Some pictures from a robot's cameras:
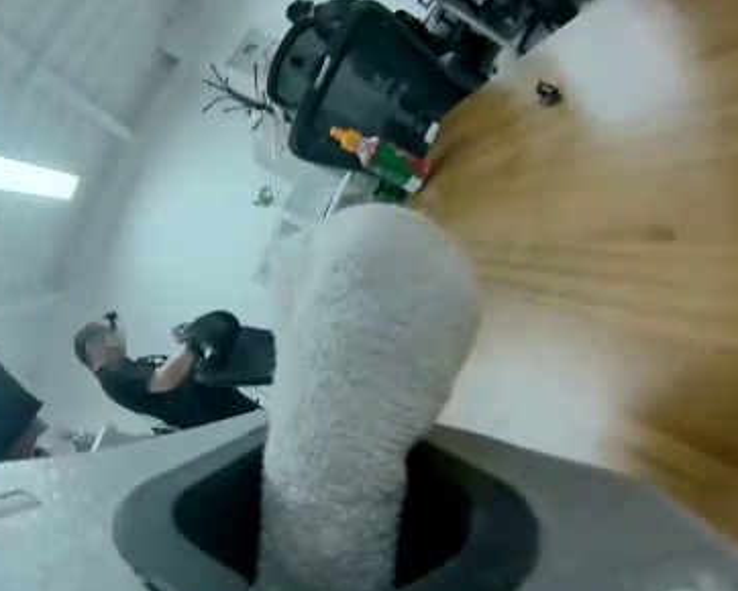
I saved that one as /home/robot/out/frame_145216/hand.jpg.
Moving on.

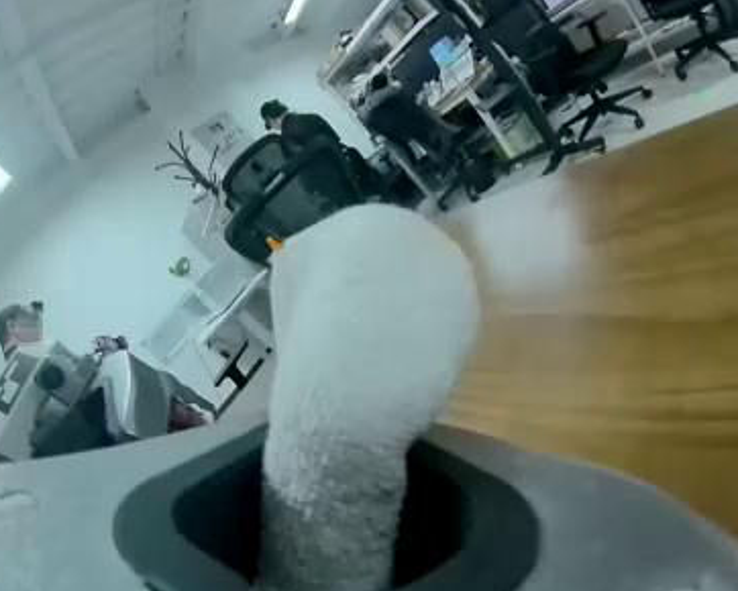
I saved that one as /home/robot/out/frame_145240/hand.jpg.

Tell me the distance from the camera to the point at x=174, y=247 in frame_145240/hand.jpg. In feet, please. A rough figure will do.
8
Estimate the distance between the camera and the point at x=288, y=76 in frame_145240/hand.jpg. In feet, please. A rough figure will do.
10
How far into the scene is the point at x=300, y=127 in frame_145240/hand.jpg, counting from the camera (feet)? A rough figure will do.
6
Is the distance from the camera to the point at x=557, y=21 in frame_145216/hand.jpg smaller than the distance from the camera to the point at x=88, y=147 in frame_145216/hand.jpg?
yes
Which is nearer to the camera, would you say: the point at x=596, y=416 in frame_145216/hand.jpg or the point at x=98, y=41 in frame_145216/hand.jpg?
point at x=596, y=416 in frame_145216/hand.jpg
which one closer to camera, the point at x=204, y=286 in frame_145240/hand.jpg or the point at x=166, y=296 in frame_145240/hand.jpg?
point at x=204, y=286 in frame_145240/hand.jpg
